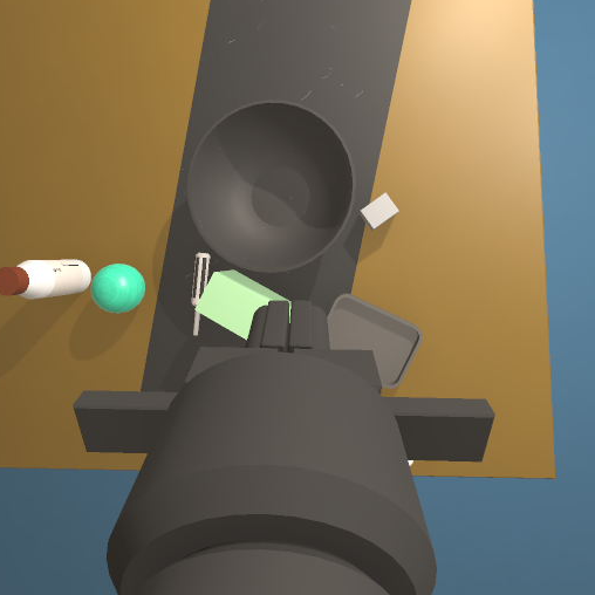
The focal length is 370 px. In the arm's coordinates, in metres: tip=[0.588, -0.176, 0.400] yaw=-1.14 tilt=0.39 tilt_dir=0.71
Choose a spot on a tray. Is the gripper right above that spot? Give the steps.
Tray: at (374, 334)
Spot straight below the gripper: (329, 277)
Gap right in the picture ≈ 0.052 m
Gap up in the picture ≈ -0.066 m
Picture right, in the arm's axes = (cos(yaw), sin(yaw)) = (cos(-1.14), sin(-1.14)) = (0.418, -0.909)
Picture up, in the arm's axes = (-sin(yaw), cos(yaw)) = (0.909, 0.418)
Move = gap right · picture right + gap up · picture up = 0.052 · (0.418, -0.909) + (-0.066) · (0.909, 0.418) = (-0.038, -0.075) m
New position = tip + move = (0.588, -0.176) + (-0.038, -0.075) = (0.550, -0.251) m
Distance to move = √((-0.038)² + (-0.075)²) = 0.084 m
Lined up (within 0.02 m)? 0.084 ≥ 0.02, so no
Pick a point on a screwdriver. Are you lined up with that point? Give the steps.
Screwdriver: at (199, 282)
Spot straight below the gripper: (329, 277)
Gap right in the picture ≈ -0.154 m
Gap up in the picture ≈ -0.009 m
Picture right, in the arm's axes = (cos(yaw), sin(yaw)) = (cos(-1.14), sin(-1.14)) = (0.418, -0.909)
Picture up, in the arm's axes = (-sin(yaw), cos(yaw)) = (0.909, 0.418)
Move = gap right · picture right + gap up · picture up = -0.154 · (0.418, -0.909) + (-0.009) · (0.909, 0.418) = (-0.073, 0.136) m
New position = tip + move = (0.588, -0.176) + (-0.073, 0.136) = (0.515, -0.040) m
Distance to move = √((-0.073)² + 0.136²) = 0.154 m
Lined up (within 0.02 m)? 0.154 ≥ 0.02, so no
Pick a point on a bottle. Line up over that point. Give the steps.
Bottle: at (42, 279)
Spot straight below the gripper: (329, 277)
Gap right in the picture ≈ -0.310 m
Gap up in the picture ≈ -0.005 m
Picture right, in the arm's axes = (cos(yaw), sin(yaw)) = (cos(-1.14), sin(-1.14)) = (0.418, -0.909)
Picture up, in the arm's axes = (-sin(yaw), cos(yaw)) = (0.909, 0.418)
Move = gap right · picture right + gap up · picture up = -0.310 · (0.418, -0.909) + (-0.005) · (0.909, 0.418) = (-0.134, 0.280) m
New position = tip + move = (0.588, -0.176) + (-0.134, 0.280) = (0.454, 0.104) m
Distance to move = √((-0.134)² + 0.280²) = 0.310 m
Lined up already (within 0.02 m)? 0.310 ≥ 0.02, so no
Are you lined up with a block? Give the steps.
Block: at (378, 211)
Spot straight below the gripper: (329, 277)
Gap right in the picture ≈ 0.053 m
Gap up in the picture ≈ 0.074 m
Picture right, in the arm's axes = (cos(yaw), sin(yaw)) = (cos(-1.14), sin(-1.14)) = (0.418, -0.909)
Picture up, in the arm's axes = (-sin(yaw), cos(yaw)) = (0.909, 0.418)
Move = gap right · picture right + gap up · picture up = 0.053 · (0.418, -0.909) + 0.074 · (0.909, 0.418) = (0.089, -0.017) m
New position = tip + move = (0.588, -0.176) + (0.089, -0.017) = (0.677, -0.193) m
Distance to move = √(0.089² + (-0.017)²) = 0.091 m
Lined up (within 0.02 m)? 0.091 ≥ 0.02, so no
